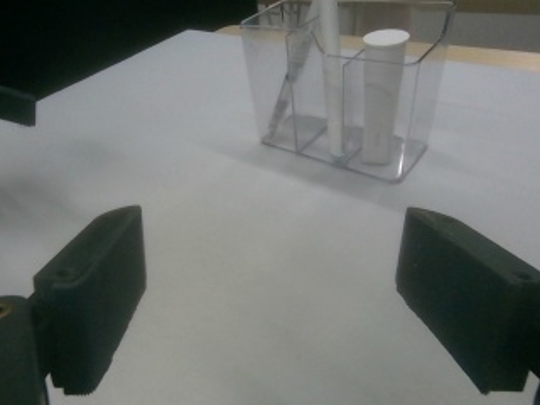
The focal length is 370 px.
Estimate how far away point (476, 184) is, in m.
0.25
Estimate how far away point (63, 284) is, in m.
0.06
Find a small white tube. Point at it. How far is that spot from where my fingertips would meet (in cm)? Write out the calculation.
Where the fingertips would meet: at (266, 231), depth ≈ 11.2 cm
Small white tube: at (385, 41), depth ≈ 22.1 cm
Forward = object depth − fingertip depth = 22.1 − 11.2 = 10.9 cm
Right of the fingertips ≈ 8.1 cm
Down from the fingertips ≈ -10.7 cm
Distance = √(forward² + right² + down²) = √(10.9² + 8.1² + (-10.7)²) = 17.3 cm
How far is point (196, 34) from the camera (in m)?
0.60
